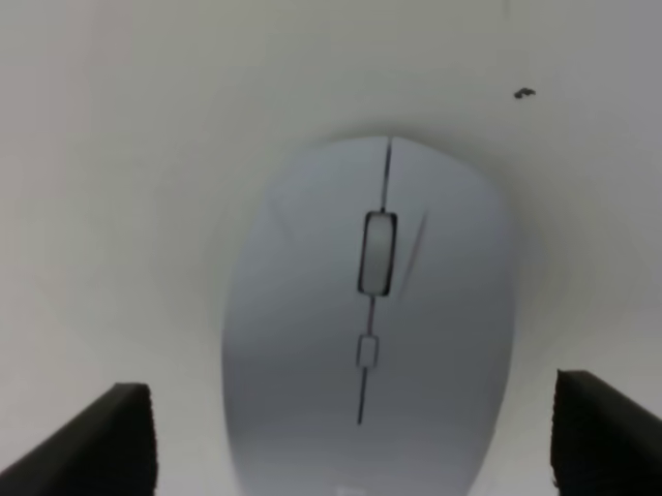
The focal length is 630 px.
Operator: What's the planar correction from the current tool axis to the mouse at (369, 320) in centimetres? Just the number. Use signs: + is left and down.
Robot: (-0.5, -1.2)
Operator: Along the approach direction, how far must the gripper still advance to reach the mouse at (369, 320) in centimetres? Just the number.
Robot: 1.1
